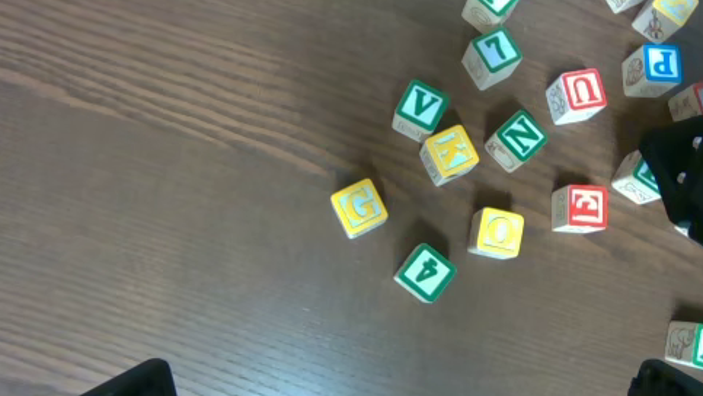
Question: How far is point [323, 89] from me, looking through this camera in cm? No need to be exact. Reply in plain English.
Answer: About 37 cm from the camera.

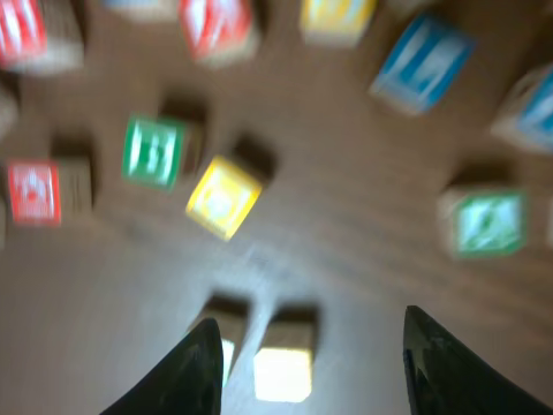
Question: How far is point [326, 366] from me, looking through this camera in cm? No need to be exact. Reply in plain English.
Answer: About 24 cm from the camera.

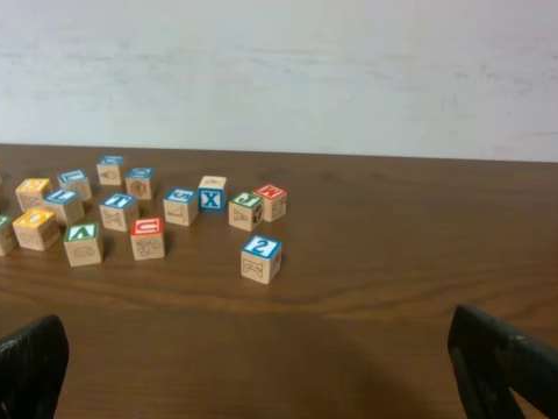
Question: How far is point [377, 201] from me, looking through this camera in cm? No need to be exact. Reply in plain English.
Answer: About 50 cm from the camera.

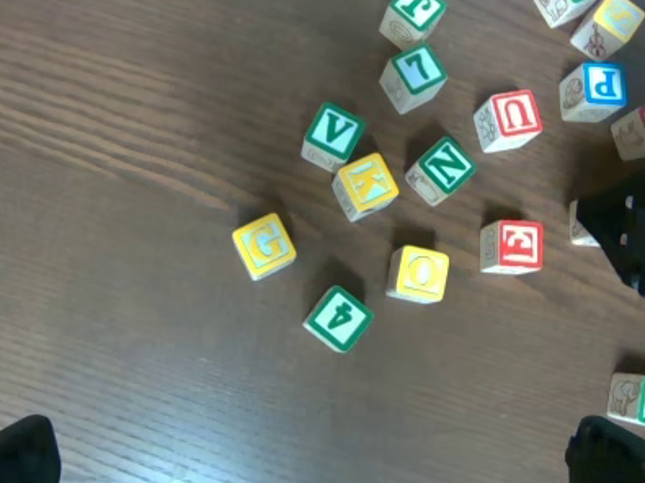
Question: How far is point [614, 26] from me, looking through this camera in cm? No need to be exact. Reply in plain English.
Answer: About 38 cm from the camera.

